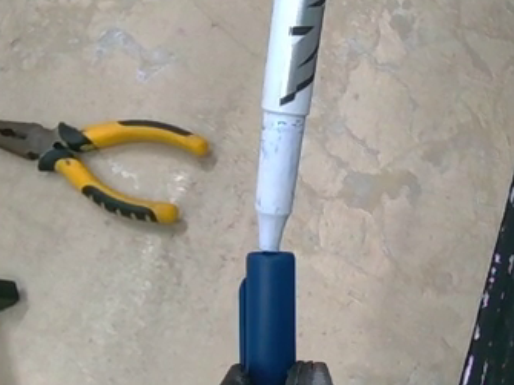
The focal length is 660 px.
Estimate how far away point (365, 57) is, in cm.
43.3
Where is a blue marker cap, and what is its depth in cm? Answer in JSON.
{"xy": [269, 266], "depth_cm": 14.3}
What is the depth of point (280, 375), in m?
0.142
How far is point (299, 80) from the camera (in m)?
0.128
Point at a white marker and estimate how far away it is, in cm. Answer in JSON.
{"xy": [292, 36], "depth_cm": 12.5}
